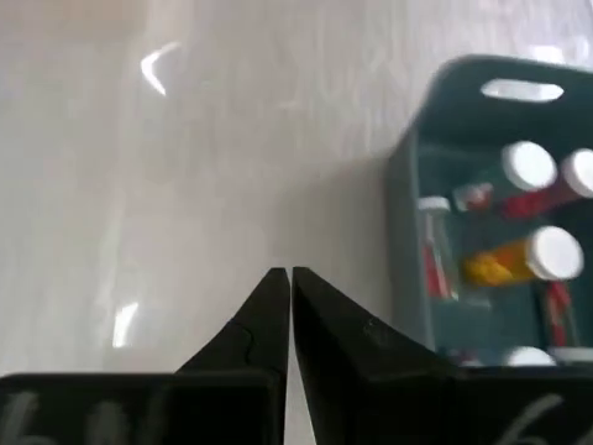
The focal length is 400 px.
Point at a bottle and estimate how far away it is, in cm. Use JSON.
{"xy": [525, 171], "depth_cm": 21.0}
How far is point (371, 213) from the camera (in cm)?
25.9
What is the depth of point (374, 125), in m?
0.279
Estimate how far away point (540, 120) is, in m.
0.250
